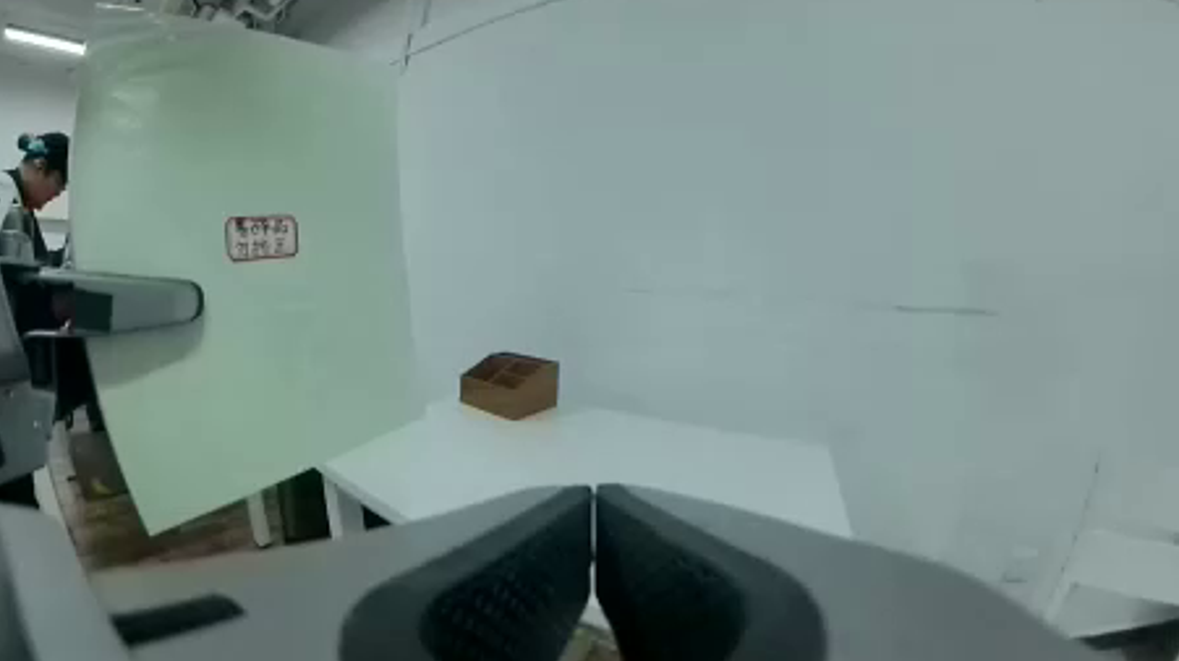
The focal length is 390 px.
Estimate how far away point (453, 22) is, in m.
1.540
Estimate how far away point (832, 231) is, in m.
0.912
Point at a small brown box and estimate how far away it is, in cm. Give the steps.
Pixel: (508, 387)
Edge pixels: (461, 386), (558, 386)
Size in the image = 558 − 461 = 97 px
Real size ≈ 24.0 cm
Depth = focal length × real size ÷ size in the image = 390 × 24.0 ÷ 97 = 96.5 cm
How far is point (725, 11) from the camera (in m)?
1.020
